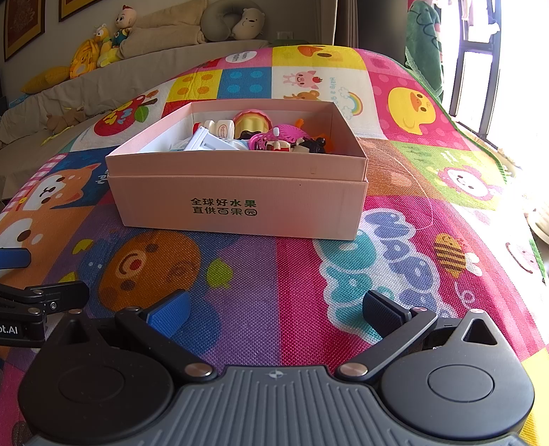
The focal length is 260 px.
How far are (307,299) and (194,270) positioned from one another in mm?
80

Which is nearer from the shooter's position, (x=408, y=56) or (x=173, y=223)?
(x=173, y=223)

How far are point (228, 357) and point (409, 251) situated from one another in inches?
6.03

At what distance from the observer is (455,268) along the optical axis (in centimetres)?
17.0

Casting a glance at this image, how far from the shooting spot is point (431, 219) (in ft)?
0.73

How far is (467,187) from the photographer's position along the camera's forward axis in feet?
0.99

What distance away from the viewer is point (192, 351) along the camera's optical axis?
0.414 ft

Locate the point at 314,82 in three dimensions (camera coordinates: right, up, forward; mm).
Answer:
(78, 274, 457)

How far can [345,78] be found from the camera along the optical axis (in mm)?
460

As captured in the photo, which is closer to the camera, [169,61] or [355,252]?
[355,252]

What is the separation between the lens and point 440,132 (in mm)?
442

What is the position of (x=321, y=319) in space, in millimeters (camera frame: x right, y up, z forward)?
(28, -56, 145)

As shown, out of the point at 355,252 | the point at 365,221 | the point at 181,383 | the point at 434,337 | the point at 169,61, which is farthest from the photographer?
the point at 169,61

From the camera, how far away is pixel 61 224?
219 millimetres

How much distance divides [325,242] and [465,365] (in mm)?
153

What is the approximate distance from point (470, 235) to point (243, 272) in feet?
0.70

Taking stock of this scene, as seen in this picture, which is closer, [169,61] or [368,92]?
[368,92]

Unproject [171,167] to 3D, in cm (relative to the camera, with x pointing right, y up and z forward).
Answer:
(-7.2, 4.0, 17.3)

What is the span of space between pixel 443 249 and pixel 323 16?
0.85 meters

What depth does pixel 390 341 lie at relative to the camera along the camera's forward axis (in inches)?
2.61

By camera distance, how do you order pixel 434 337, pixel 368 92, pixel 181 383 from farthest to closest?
pixel 368 92 > pixel 434 337 > pixel 181 383

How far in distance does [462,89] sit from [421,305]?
3.37m

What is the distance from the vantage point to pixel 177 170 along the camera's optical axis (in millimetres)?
175
